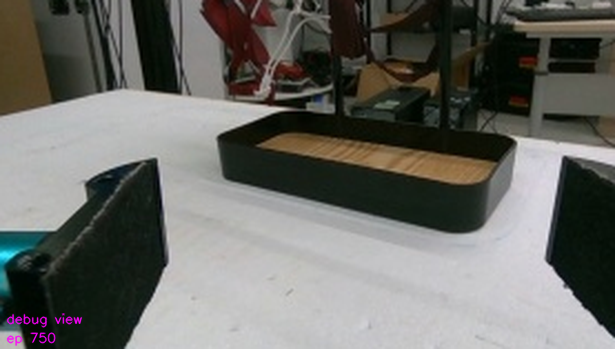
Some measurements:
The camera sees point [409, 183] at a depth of 27 cm.
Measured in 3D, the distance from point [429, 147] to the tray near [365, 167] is 10 cm.
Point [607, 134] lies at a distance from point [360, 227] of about 248 cm.
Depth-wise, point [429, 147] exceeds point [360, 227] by 8 cm.
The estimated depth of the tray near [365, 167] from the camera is 28 cm.
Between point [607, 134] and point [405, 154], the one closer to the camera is point [405, 154].
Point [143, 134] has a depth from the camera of 48 cm.
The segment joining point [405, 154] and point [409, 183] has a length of 9 cm.
